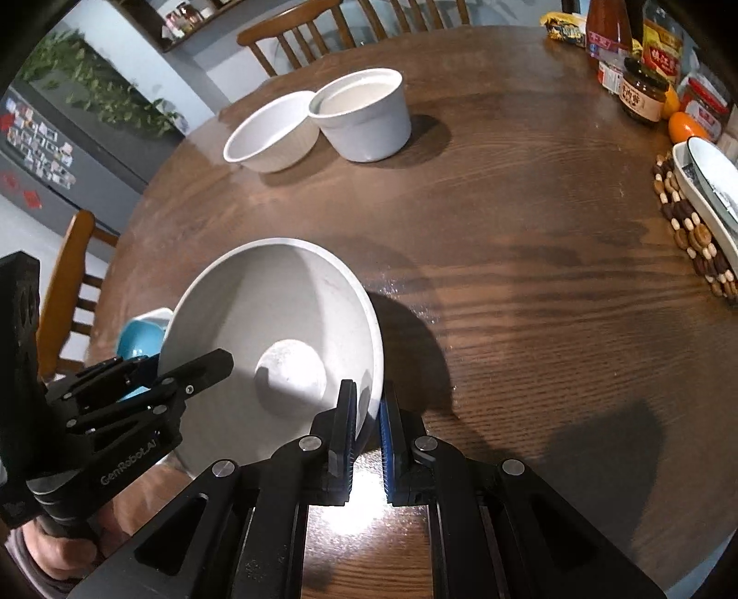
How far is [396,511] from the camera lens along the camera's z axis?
13.3 centimetres

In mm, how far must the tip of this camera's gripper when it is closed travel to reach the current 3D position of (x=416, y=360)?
42

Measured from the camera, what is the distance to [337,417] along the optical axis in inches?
3.61

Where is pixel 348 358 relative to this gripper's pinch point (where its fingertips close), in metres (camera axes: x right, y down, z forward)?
(-0.011, -0.013, 0.023)

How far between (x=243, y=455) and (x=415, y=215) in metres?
0.196

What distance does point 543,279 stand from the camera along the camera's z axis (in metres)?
0.147

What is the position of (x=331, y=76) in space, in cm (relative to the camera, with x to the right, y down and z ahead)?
(-5.6, -38.0, 33.2)

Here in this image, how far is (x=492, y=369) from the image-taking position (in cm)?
14.3

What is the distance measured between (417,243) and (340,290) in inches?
2.89

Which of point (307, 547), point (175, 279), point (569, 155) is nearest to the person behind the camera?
point (307, 547)

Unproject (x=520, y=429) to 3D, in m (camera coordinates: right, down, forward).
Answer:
(0.082, 0.061, 0.127)

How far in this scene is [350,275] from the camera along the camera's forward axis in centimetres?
12.3

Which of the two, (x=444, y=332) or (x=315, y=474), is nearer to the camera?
(x=315, y=474)

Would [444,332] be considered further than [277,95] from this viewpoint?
No

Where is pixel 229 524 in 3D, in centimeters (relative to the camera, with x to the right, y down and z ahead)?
(-3.4, 5.1, 4.9)

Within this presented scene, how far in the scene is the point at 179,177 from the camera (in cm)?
39.3

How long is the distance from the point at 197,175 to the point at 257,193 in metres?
0.202

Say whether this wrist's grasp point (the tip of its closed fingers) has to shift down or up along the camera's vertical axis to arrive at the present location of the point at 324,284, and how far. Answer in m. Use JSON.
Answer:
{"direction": "up", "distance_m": 0.053}

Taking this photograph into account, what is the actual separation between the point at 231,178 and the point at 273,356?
261mm

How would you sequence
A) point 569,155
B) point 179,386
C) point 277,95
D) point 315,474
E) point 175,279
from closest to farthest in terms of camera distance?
point 315,474 < point 179,386 < point 569,155 < point 175,279 < point 277,95

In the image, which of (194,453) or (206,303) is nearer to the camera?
(194,453)

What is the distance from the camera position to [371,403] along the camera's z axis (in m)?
0.105

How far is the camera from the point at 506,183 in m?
0.175

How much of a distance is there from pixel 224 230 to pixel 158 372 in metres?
0.178

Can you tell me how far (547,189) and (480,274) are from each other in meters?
0.093

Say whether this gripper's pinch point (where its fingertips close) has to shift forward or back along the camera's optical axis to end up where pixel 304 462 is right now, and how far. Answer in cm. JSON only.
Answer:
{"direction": "back", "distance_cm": 5.9}

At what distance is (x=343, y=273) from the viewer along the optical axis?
0.125 meters
